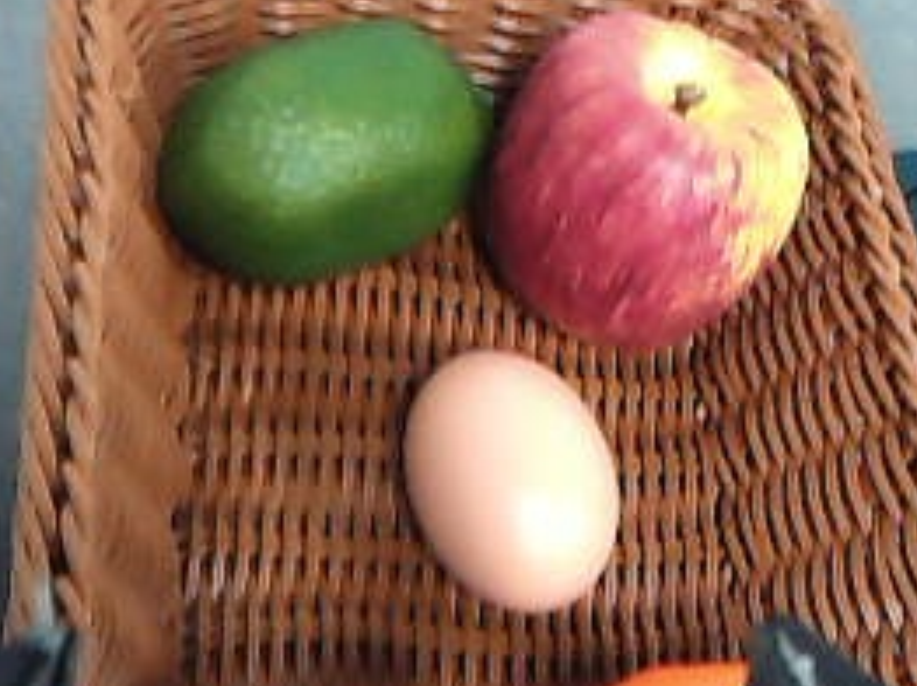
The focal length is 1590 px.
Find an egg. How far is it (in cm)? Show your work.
Location: (509, 467)
Endpoints: (469, 352), (554, 607)
Size in pixels = sqrt((554 - 469)**2 + (607 - 352)**2) = 269 px
Actual size ~ 5.8 cm
Depth = focal length * actual size / size in pixels = 1590 * 5.8 / 269 = 34.3 cm
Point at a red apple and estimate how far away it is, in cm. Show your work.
Location: (649, 169)
Endpoints: (569, 331), (715, 39)
Size in pixels = sqrt((715 - 569)**2 + (331 - 39)**2) = 326 px
Actual size ~ 7.5 cm
Depth = focal length * actual size / size in pixels = 1590 * 7.5 / 326 = 36.6 cm
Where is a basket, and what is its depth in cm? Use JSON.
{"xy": [215, 526], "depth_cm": 34.1}
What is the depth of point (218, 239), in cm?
34.7
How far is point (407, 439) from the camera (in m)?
0.35
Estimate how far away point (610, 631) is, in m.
0.35
